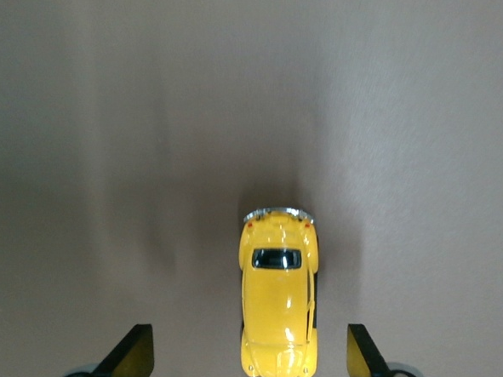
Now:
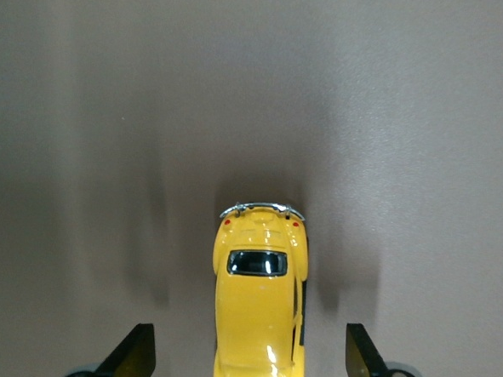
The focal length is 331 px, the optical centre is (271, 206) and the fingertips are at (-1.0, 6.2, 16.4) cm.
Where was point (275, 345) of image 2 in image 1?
[292, 327]
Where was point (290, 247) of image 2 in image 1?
[303, 245]
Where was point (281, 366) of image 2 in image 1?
[298, 343]
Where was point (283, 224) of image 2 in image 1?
[297, 226]
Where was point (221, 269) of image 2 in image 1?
[247, 264]
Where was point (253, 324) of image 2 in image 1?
[274, 309]
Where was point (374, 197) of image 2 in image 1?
[372, 198]
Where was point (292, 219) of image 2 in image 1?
[304, 222]
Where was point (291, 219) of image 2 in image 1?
[303, 221]
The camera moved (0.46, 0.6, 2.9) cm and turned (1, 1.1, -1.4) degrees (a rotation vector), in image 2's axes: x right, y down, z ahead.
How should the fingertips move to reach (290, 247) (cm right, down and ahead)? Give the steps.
Match in image 1: (303, 245)
Lens distortion: small
Corrected for the turn = (303, 245) rotated by (-1, -1.1, 1.4) degrees = (296, 251)
Shift in x = 296 − 290 = 6 px, too small to triangulate
Depth by eye ≈ 15.0 cm
Right of the camera = (x − centre x) × depth / focal length = (290 − 271) × 15.0 / 331 = 0.9 cm
Down from the camera = (y − centre y) × depth / focal length = (247 − 206) × 15.0 / 331 = 1.9 cm
From the fingertips = (right, down, depth) − fingertips = (0.9, 1.9, 15.0) − (-1.0, 6.2, 16.4) = (1.9, -4.3, -1.4) cm
Between the fingers? no
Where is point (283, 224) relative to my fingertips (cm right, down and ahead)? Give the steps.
Match in image 1: (297, 226)
Lens distortion: small
Corrected for the turn = (297, 226) rotated by (-1, -1.1, 1.4) degrees = (290, 232)
Shift in y = 232 − 224 = 8 px, too small to triangulate
Depth by eye ≈ 15.2 cm
Right of the camera = (x − centre x) × depth / focal length = (283 − 271) × 15.2 / 331 = 0.6 cm
Down from the camera = (y − centre y) × depth / focal length = (224 − 206) × 15.2 / 331 = 0.8 cm
From the fingertips = (right, down, depth) − fingertips = (0.6, 0.8, 15.2) − (-1.0, 6.2, 16.4) = (1.6, -5.4, -1.2) cm
Between the fingers? no
